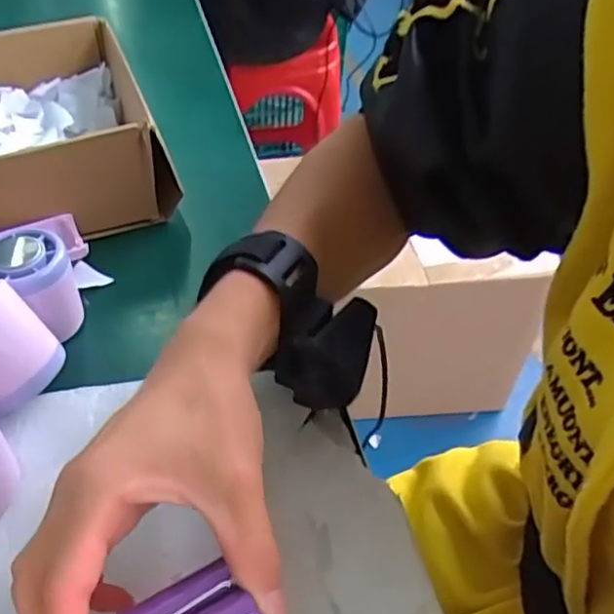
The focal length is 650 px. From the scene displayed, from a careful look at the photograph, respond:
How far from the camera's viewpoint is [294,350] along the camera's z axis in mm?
315

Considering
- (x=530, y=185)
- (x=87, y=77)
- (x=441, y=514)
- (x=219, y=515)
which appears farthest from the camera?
(x=87, y=77)

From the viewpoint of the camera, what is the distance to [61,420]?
0.329m

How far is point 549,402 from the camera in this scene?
0.315 meters

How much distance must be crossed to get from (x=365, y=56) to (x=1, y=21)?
760mm

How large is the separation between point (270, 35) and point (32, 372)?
45.29 inches

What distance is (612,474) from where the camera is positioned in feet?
0.773

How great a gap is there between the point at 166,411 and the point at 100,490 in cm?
4.0

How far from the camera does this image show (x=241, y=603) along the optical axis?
0.699 ft

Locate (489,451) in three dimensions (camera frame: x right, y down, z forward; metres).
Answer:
(0.135, 0.114, 0.511)

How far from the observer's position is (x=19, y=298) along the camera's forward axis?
1.105 feet

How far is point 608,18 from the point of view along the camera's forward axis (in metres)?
0.277

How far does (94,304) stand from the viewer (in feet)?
1.387

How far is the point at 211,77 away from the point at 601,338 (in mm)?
477

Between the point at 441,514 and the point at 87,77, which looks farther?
the point at 87,77

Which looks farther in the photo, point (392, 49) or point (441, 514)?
point (441, 514)

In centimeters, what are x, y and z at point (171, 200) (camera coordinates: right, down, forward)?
(-10.1, -7.4, 48.4)

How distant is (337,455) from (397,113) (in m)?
0.168

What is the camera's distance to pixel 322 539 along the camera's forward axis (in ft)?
0.962

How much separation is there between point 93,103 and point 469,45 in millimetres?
336

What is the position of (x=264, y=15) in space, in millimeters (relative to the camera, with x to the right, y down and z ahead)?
(-93, -513, 1316)

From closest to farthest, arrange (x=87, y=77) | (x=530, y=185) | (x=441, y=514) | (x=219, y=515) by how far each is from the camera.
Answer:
(x=219, y=515)
(x=530, y=185)
(x=441, y=514)
(x=87, y=77)
